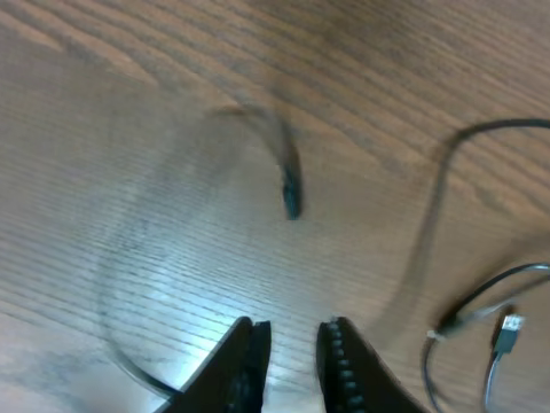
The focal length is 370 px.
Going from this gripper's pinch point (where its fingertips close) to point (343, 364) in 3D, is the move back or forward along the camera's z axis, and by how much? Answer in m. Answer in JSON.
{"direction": "back", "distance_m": 0.023}

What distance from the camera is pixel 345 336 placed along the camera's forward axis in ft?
0.263

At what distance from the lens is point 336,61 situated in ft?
0.839

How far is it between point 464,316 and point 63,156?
1.044 ft

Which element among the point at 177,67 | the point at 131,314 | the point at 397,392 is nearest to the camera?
the point at 397,392

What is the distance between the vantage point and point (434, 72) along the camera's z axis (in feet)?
0.860

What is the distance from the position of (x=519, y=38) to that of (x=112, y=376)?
0.387m

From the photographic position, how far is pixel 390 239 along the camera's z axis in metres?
0.277

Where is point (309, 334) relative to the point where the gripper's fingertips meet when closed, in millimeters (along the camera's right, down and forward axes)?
(23, 63, 187)

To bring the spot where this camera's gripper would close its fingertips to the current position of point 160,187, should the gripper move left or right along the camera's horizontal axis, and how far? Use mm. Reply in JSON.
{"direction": "left", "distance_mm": 81}

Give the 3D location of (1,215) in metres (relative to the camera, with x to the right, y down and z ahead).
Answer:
(-0.179, 0.006, 0.252)

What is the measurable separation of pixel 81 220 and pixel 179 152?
0.080m

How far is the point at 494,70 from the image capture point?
26.6 centimetres

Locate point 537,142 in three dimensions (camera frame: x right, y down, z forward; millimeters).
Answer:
(204, -49, 276)

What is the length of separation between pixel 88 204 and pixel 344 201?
176mm

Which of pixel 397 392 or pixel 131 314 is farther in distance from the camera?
pixel 131 314

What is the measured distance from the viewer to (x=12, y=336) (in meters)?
0.264

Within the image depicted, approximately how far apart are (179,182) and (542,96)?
278 millimetres

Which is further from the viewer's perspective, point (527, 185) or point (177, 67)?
point (527, 185)

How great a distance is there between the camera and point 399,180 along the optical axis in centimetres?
27.1

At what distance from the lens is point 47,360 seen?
10.56 inches

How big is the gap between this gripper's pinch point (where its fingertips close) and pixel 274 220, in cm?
17.4

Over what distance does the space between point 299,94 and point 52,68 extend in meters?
0.160

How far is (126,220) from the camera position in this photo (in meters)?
0.259

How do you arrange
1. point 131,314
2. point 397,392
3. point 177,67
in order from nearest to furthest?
point 397,392, point 177,67, point 131,314

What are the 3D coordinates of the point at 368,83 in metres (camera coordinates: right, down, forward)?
(0.066, -0.087, 0.259)

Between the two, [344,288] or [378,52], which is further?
[344,288]
